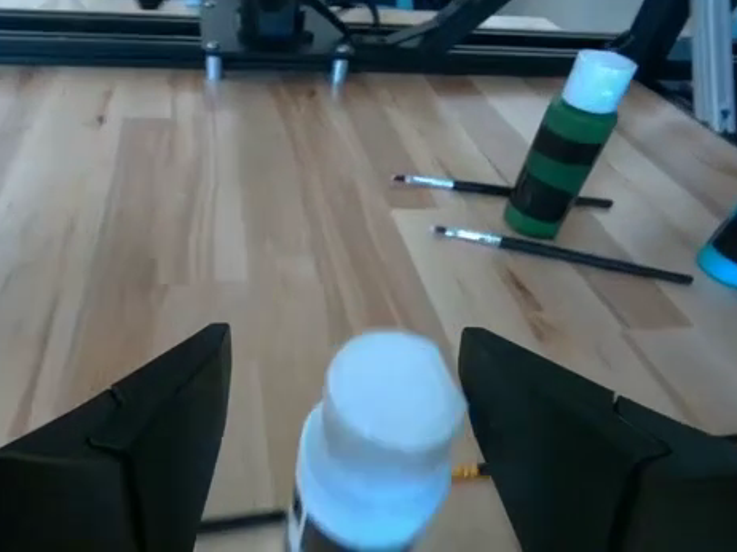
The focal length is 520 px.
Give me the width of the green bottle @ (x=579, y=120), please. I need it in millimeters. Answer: 32
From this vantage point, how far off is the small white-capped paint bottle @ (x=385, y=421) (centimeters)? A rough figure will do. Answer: 9
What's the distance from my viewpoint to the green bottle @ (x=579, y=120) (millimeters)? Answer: 253
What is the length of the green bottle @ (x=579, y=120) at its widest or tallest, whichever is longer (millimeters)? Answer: 101
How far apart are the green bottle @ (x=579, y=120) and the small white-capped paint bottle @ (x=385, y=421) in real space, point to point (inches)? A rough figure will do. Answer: 9
